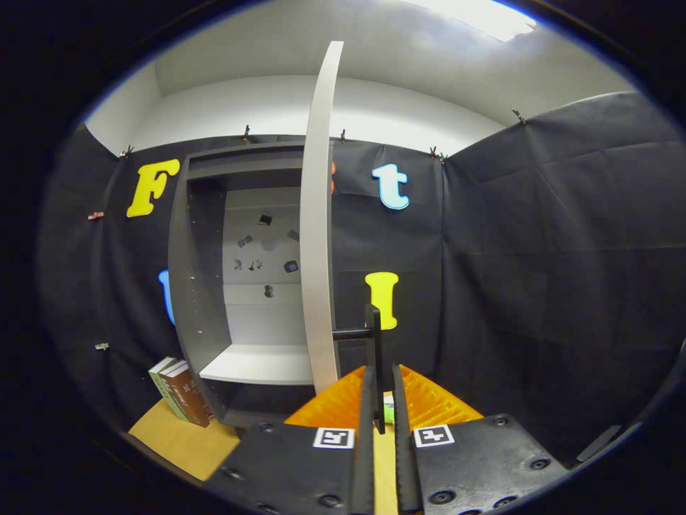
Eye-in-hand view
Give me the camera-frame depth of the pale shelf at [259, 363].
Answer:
Approx. 59.2cm
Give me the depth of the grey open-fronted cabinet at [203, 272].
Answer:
Approx. 61.1cm
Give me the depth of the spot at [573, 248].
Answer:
Approx. 47.3cm
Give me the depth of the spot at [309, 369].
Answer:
Approx. 56.9cm
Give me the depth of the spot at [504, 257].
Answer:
Approx. 80.4cm
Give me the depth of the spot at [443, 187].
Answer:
Approx. 124.5cm
